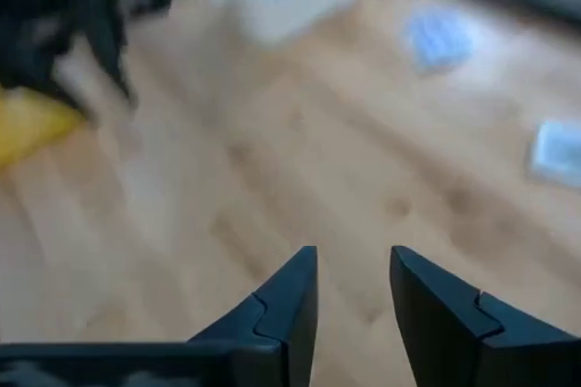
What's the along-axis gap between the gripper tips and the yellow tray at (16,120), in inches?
11.0 inches.
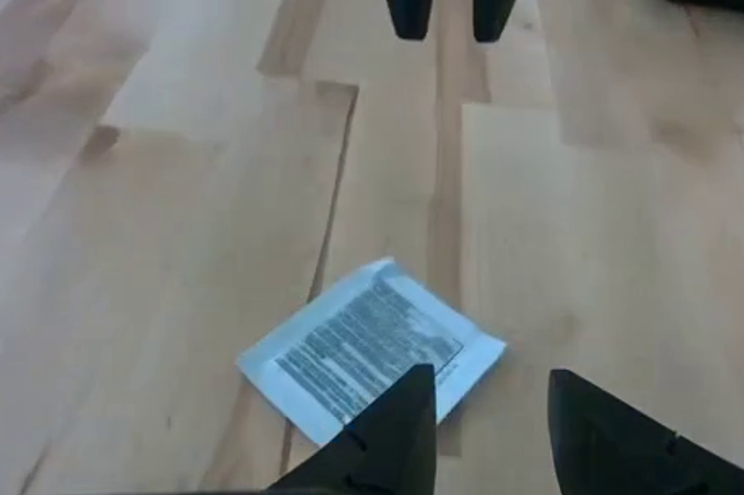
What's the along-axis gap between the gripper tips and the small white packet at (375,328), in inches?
1.8 inches.
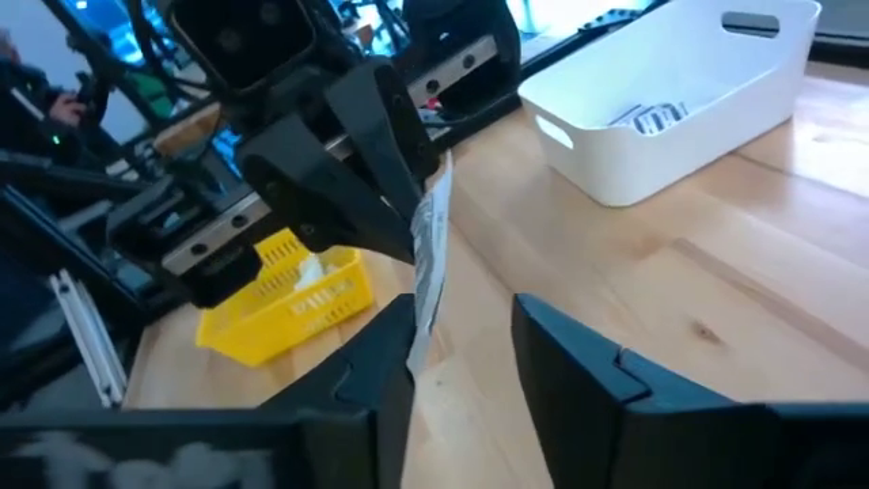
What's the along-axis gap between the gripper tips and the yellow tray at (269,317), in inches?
8.6 inches.
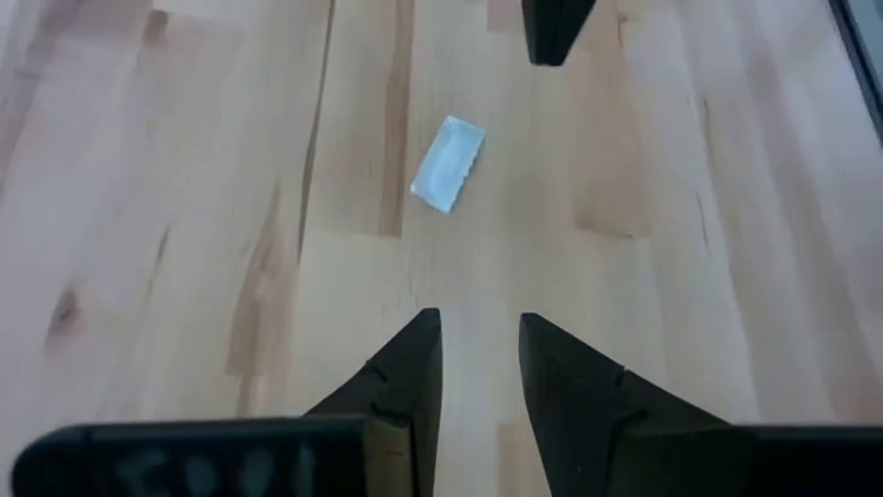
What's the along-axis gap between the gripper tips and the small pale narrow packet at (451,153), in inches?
5.3 inches.
